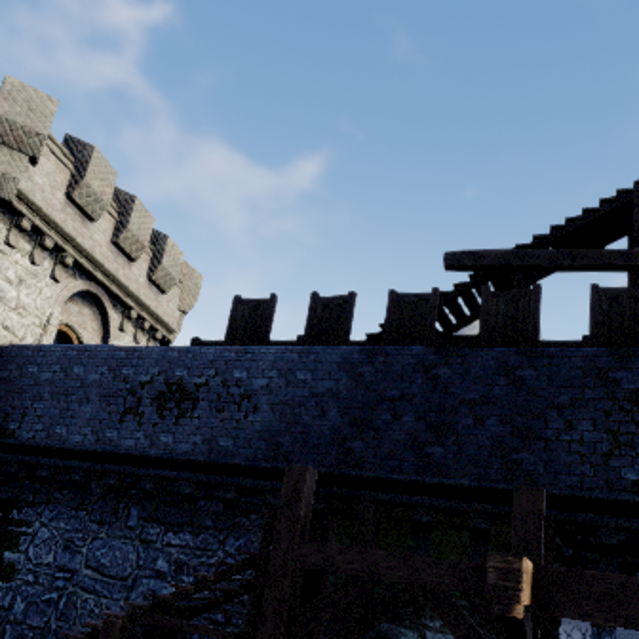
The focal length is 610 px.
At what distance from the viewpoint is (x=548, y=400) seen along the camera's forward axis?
10321 millimetres

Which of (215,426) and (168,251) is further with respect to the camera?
(168,251)

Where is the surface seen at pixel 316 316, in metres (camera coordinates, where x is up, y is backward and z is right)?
(0.01, -13.99, -0.05)

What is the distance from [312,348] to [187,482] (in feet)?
12.5

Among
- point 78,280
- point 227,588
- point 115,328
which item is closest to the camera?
point 227,588

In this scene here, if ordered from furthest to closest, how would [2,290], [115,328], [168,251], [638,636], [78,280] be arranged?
[168,251] → [115,328] → [78,280] → [2,290] → [638,636]

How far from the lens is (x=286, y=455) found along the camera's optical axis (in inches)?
462

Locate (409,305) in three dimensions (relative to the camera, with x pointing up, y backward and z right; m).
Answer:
(0.26, -13.21, 1.97)

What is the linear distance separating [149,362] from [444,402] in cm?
690

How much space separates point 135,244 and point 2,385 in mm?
7244

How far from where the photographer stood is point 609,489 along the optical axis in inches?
370

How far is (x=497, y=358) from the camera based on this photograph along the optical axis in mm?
10970

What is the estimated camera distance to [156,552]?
12.5 metres

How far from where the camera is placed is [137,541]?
12.8 metres

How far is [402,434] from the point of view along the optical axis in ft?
36.2

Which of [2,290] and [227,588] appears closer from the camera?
[227,588]

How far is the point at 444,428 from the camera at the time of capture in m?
10.8

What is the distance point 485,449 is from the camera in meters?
10.4

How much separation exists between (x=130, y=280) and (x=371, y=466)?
13719 mm

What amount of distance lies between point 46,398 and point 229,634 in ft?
29.8

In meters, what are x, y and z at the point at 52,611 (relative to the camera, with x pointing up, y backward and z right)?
(-6.36, -12.84, -5.78)

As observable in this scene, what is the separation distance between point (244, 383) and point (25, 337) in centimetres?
827

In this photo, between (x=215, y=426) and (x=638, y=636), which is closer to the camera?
(x=638, y=636)
